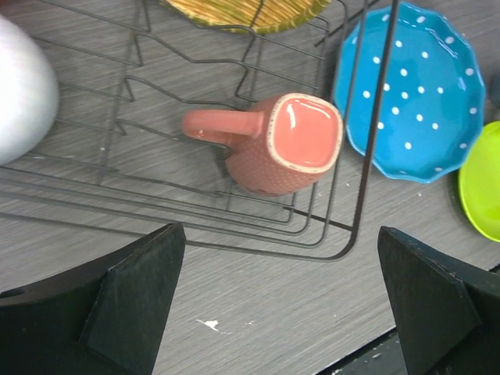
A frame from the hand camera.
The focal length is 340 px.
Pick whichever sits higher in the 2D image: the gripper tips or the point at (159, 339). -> the gripper tips
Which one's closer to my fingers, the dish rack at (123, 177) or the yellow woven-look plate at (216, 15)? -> dish rack
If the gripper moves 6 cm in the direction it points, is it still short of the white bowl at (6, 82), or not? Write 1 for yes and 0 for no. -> 1
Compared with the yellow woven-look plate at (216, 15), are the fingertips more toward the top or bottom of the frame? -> bottom
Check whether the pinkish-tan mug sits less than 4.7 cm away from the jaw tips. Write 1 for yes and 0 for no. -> 0
